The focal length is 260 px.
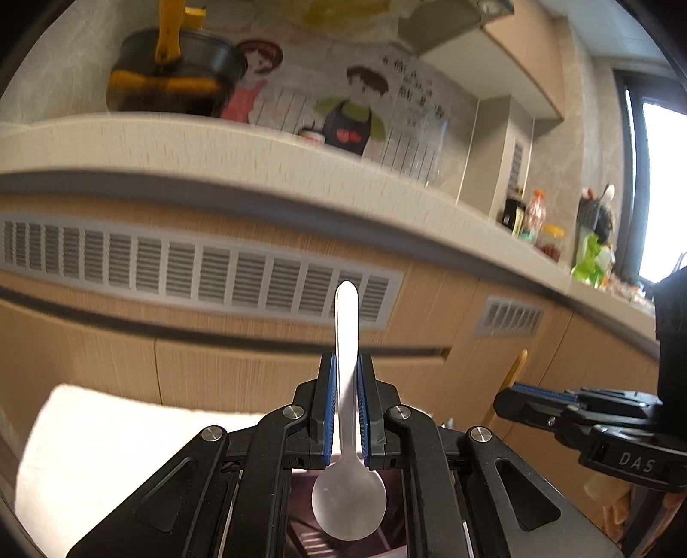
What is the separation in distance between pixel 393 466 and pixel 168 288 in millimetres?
261

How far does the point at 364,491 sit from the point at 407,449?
55mm

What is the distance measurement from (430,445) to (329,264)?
239 mm

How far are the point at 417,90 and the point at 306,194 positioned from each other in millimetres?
908

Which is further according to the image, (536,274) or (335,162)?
(536,274)

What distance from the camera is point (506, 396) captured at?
4.79 inches

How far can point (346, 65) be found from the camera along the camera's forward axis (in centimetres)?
65.2

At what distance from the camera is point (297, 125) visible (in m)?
0.691

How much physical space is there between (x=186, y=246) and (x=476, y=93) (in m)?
1.231

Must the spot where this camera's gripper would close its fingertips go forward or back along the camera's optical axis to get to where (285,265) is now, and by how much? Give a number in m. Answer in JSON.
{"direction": "forward", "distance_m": 0.138}

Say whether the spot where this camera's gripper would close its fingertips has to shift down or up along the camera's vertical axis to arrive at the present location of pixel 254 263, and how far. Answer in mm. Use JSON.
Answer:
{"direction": "up", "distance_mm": 62}

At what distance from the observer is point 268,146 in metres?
0.198

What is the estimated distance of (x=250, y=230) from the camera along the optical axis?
24.3 cm

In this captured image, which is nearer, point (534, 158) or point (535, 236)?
point (535, 236)

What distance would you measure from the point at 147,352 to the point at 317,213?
25.4cm

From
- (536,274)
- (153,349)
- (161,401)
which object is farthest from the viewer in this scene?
(536,274)

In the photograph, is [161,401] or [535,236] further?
[535,236]

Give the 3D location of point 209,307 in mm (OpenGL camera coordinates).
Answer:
(-142, -19, -253)

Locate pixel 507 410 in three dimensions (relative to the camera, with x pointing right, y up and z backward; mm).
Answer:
(93, -69, -118)

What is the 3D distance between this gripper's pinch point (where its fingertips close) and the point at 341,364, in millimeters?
14

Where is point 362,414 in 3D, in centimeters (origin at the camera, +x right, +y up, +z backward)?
(0.6, -4.2, -8.3)

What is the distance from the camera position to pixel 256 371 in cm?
30.0

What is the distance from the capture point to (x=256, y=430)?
6.8 centimetres

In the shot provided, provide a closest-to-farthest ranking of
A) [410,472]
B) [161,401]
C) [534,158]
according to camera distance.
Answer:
[410,472]
[161,401]
[534,158]

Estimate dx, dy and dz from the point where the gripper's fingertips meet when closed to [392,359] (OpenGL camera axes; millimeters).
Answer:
(72, -67, -248)

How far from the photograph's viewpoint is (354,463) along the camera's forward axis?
0.098 meters

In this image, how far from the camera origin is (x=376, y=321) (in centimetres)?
33.5
